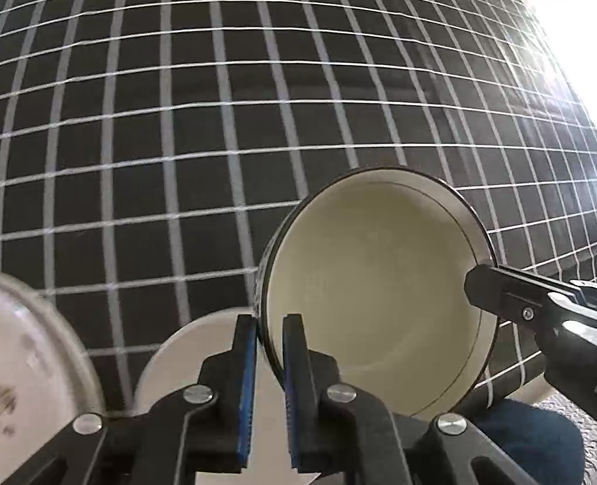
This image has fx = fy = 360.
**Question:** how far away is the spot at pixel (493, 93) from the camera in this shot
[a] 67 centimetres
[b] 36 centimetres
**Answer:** b

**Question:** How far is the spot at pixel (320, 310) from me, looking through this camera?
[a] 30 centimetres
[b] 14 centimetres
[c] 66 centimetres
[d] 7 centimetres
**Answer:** b

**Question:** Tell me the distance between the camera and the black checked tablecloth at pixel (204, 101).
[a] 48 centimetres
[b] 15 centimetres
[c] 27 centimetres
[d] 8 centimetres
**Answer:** c

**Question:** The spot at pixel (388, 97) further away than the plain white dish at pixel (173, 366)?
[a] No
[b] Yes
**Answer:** b

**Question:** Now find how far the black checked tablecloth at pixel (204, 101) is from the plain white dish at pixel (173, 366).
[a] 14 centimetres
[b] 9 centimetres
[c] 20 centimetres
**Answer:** c

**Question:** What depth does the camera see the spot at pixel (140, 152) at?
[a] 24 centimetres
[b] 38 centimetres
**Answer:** a

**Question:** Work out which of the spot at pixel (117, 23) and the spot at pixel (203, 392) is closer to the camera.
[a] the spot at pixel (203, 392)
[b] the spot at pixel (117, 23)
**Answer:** a

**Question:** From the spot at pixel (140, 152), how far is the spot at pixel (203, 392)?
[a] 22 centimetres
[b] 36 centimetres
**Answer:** a

